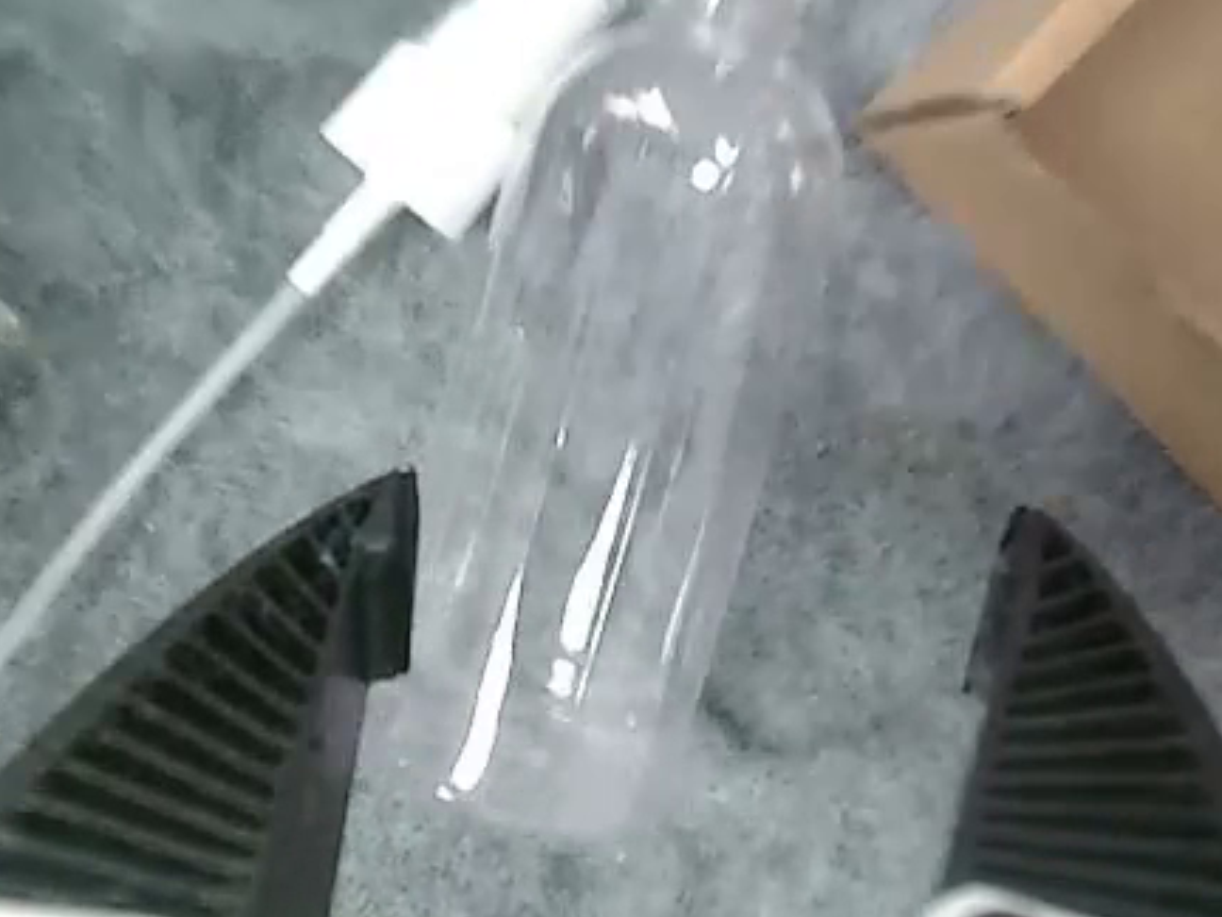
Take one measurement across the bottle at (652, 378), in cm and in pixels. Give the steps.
Physical size ≈ 4.7 cm
Endpoints: (475, 323), (780, 419)
Size in the image = √((780 - 475)² + (419 - 323)²) = 320 px
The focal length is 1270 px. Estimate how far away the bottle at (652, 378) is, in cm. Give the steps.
Distance = focal length × physical size / size in the image = 1270 × 4.7 / 320 = 18.7 cm
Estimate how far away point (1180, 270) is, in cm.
18.6
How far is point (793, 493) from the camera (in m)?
0.188
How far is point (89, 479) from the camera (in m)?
0.186
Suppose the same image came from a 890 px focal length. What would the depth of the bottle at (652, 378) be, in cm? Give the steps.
Distance = focal length × physical size / size in the image = 890 × 4.7 / 320 = 13.1 cm
